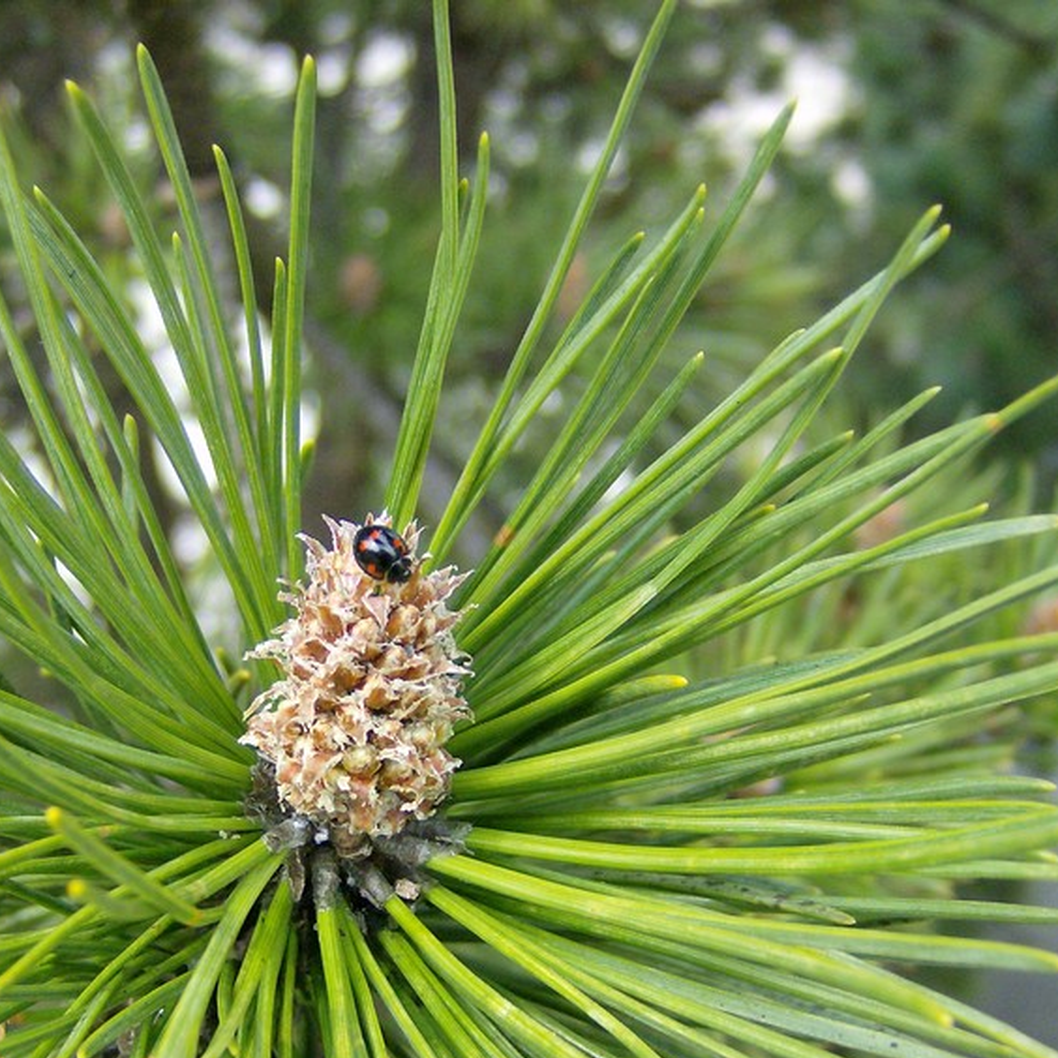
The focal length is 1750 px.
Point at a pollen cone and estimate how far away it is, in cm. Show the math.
Location: (361, 696)
Endpoints: (349, 854), (372, 520)
Apparent size = sqrt((372 - 349)^2 + (854 - 520)^2) = 335 px
Actual size ≈ 2.5 cm
Distance from the camera = focal length * actual size / apparent size = 1750 * 2.5 / 335 = 13.1 cm
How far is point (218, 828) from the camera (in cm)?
13.4
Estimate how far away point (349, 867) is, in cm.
14.0
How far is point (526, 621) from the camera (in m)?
0.143
